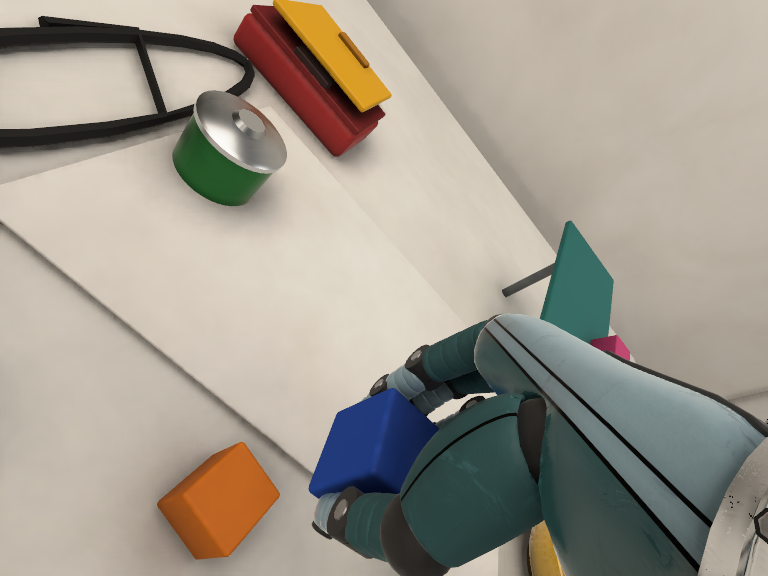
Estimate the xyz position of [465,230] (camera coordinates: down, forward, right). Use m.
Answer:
(-0.105, 0.671, 0.149)

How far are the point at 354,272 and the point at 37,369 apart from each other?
0.797ft

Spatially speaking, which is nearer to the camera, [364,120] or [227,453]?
[227,453]

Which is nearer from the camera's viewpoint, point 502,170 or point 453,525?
point 453,525

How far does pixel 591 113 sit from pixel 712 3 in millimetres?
309

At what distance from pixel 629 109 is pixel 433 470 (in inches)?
49.84

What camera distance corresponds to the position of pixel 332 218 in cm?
38.4

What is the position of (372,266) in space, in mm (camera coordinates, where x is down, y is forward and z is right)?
(-23, 395, -12)

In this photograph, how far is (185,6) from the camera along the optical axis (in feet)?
1.251

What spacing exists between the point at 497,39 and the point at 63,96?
108.5cm

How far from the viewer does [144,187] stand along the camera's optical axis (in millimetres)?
247

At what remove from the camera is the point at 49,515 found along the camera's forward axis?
0.152 metres

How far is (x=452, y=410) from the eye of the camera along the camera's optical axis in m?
0.377

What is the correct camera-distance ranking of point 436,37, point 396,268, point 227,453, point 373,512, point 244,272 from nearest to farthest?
1. point 373,512
2. point 227,453
3. point 244,272
4. point 396,268
5. point 436,37

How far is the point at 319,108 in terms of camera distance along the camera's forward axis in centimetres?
42.1

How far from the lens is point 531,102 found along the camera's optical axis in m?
1.069

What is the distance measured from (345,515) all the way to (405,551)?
3.0cm

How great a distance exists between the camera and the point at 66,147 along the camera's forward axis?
0.227 metres

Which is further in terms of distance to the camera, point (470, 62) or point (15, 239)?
point (470, 62)

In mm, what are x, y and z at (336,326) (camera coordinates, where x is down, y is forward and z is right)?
(33, 315, -41)

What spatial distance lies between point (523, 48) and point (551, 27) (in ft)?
0.251

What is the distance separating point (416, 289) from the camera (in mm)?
439

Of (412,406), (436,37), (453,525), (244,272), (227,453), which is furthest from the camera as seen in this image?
(436,37)
